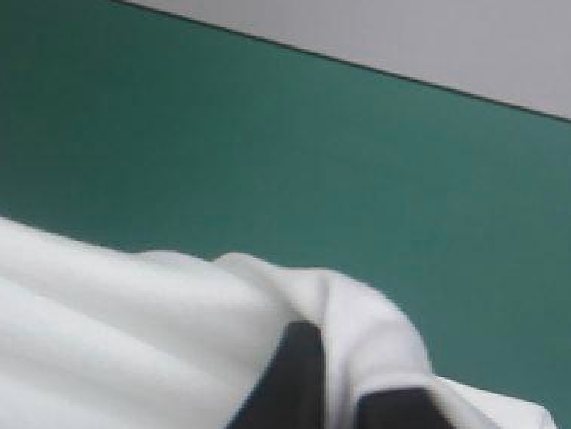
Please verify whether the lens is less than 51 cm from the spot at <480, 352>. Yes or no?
yes
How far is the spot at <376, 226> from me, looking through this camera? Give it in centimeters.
The spot at <376, 226> has a depth from the camera of 30.9 cm.
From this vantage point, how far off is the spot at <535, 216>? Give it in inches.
Relative to the camera, the spot at <535, 216> sits at a depth of 12.4 in.
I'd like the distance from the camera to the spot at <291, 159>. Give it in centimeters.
Measured from the camera, the spot at <291, 159> is 32.4 cm away.
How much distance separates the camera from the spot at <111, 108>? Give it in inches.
The z-distance from the camera to the spot at <111, 108> is 13.1 in.
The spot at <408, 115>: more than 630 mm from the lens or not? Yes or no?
no
